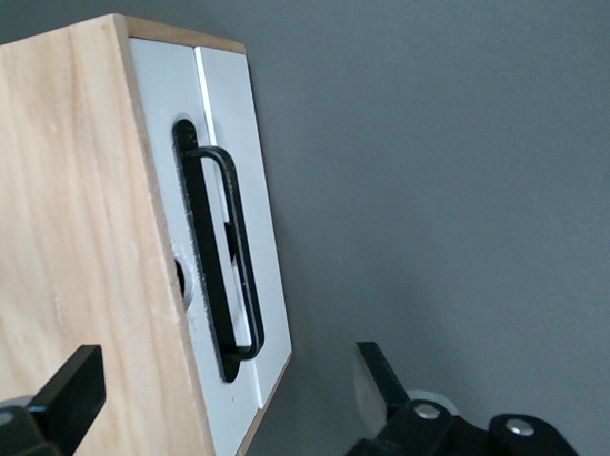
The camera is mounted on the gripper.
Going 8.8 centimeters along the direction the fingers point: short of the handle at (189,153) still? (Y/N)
Y
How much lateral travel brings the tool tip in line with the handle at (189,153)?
Left 3.7 centimeters
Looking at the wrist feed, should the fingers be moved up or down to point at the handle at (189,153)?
Up
